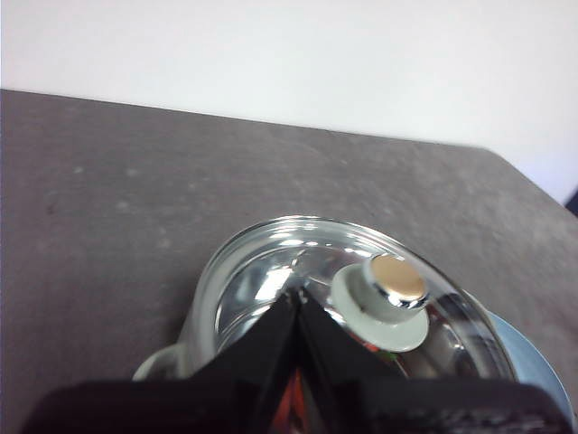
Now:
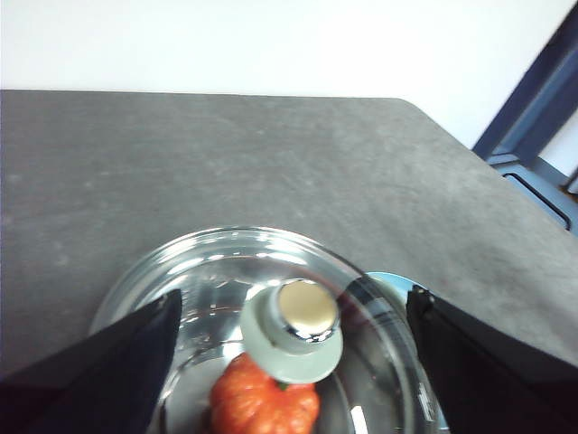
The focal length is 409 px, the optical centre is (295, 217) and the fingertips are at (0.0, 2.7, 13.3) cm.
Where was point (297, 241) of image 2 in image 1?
[383, 242]
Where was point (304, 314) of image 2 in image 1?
[395, 282]
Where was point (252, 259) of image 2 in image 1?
[339, 253]
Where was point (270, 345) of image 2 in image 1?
[359, 310]
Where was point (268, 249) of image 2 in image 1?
[356, 245]
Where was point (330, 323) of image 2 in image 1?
[419, 295]
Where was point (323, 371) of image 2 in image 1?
[409, 342]
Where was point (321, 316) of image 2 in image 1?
[411, 288]
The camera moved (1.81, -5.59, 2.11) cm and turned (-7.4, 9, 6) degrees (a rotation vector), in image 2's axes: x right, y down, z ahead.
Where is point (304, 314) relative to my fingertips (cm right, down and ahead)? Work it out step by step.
Match in image 1: (395, 282)
Lens distortion: small
Without the rotation = (395, 282) rotated by (7.4, -9, -6) degrees = (332, 221)
Parallax in y = 221 - 314 = -93 px
Pixels from centre = 221 - 217 = 4 px
Depth = (focal length · move down - pixels from centre · move ahead) / parallax = (409 · (-5.59) - 4 · 2.11) / (-93) = (-2286.31 - 8.44) / (-93) = -2294.75 / (-93) = 24.7 cm
Right of the camera = (x - centre x) · depth / focal length = (304 - 295) · 24.7 / 409 = 0.5 cm
Down from the camera = (y - centre y) · depth / focal length = (314 - 217) · 24.7 / 409 = 5.9 cm
From the fingertips = (right, down, depth) - fingertips = (0.5, 5.9, 24.7) - (0.0, 2.7, 13.3) = (0.5, 3.2, 11.4) cm
Between the fingers? no
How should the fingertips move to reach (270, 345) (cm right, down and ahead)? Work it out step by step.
Match in image 1: (359, 310)
Lens distortion: small
Without the rotation = (359, 310) rotated by (7.4, -9, -6) degrees = (300, 251)
Parallax in y = 251 - 345 = -94 px
Pixels from centre = 251 - 217 = 34 px
Depth = (focal length · move down - pixels from centre · move ahead) / parallax = (409 · (-5.59) - 34 · 2.11) / (-94) = (-2286.31 - 71.74) / (-94) = -2358.05 / (-94) = 25.1 cm
Right of the camera = (x - centre x) · depth / focal length = (270 - 295) · 25.1 / 409 = -1.5 cm
Down from the camera = (y - centre y) · depth / focal length = (345 - 217) · 25.1 / 409 = 7.9 cm
From the fingertips = (right, down, depth) - fingertips = (-1.5, 7.9, 25.1) - (0.0, 2.7, 13.3) = (-1.5, 5.2, 11.8) cm
Between the fingers? no
